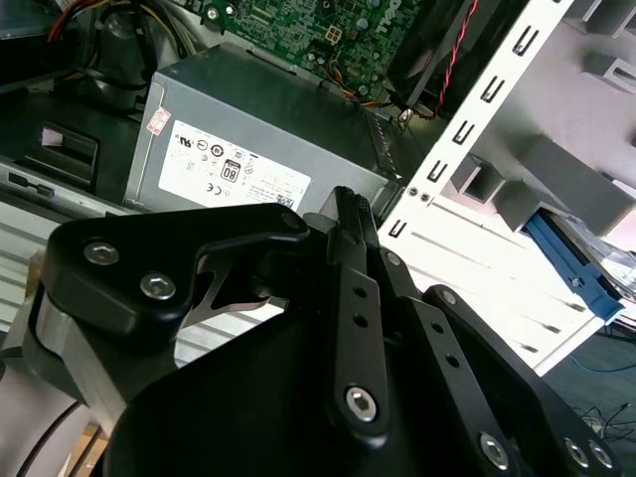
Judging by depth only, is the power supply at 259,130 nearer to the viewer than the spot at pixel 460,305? Nope
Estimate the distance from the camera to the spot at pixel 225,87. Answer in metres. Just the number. 0.218
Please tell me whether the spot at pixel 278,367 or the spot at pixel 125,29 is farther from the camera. spot at pixel 125,29
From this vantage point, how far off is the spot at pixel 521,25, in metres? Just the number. 0.161
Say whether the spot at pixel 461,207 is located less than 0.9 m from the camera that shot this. Yep
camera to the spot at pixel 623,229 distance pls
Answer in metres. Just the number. 0.241
